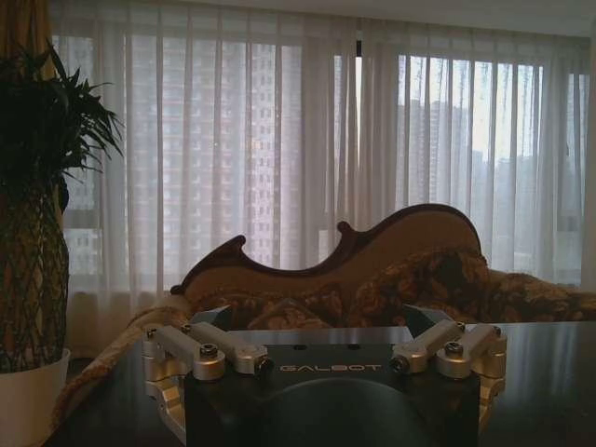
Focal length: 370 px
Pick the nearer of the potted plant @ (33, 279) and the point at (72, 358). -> The potted plant @ (33, 279).
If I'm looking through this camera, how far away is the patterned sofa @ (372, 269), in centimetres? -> 190 centimetres.
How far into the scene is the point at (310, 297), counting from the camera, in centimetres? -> 174 centimetres.
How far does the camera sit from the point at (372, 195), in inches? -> 103 inches.
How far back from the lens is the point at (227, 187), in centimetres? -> 244 centimetres.
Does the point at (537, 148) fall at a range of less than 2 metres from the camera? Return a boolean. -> False
